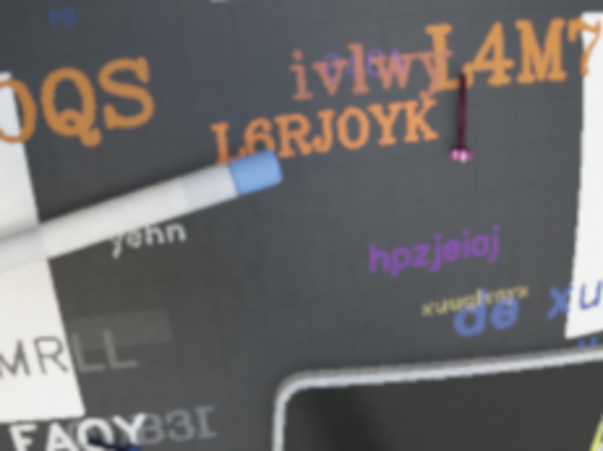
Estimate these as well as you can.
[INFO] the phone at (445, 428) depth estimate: 24.5 centimetres
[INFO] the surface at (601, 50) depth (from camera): 21.3 centimetres
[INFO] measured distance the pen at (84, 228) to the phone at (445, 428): 15.5 centimetres
